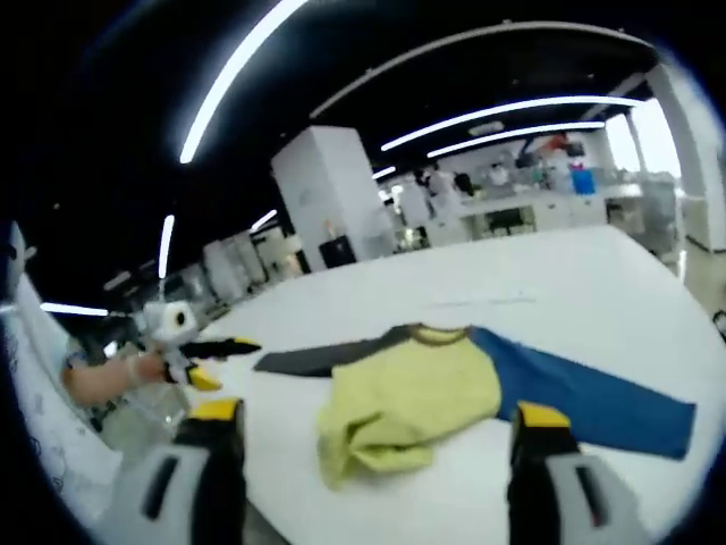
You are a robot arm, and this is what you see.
viewer distance to the surface at <363, 151> (cm): 332
which farther the surface at <205, 275> vs the surface at <408, 200>: surface at <205, 275>
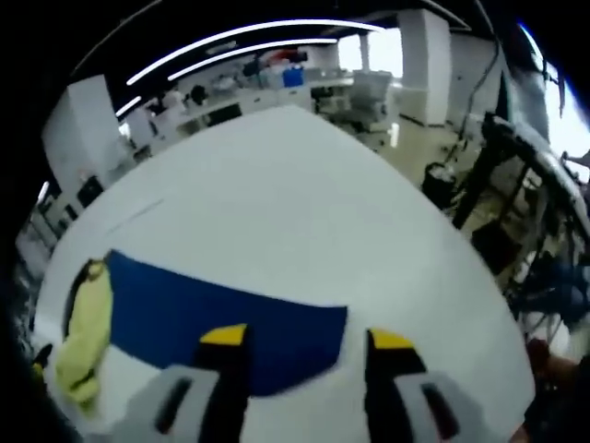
viewer distance to the surface at <388, 262> (cm): 18
which farther the surface at <206, 301> vs the surface at <320, 208>: surface at <320, 208>
